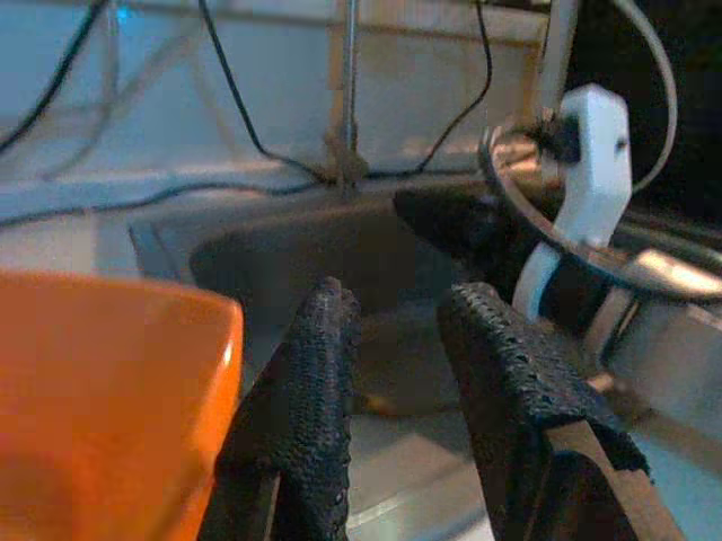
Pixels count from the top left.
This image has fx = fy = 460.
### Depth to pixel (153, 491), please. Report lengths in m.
The distance from the camera to pixel (153, 491) is 0.107 meters.

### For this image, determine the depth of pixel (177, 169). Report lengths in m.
The distance from the camera to pixel (177, 169) is 0.530 meters.

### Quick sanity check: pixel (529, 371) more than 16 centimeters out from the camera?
no

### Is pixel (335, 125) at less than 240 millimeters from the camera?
no

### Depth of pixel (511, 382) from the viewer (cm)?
Pixel (511, 382) appears at a camera distance of 6.7 centimeters.

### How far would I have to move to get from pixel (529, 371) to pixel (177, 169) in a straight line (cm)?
Measured point to point, pixel (529, 371) and pixel (177, 169) are 54.3 centimeters apart.

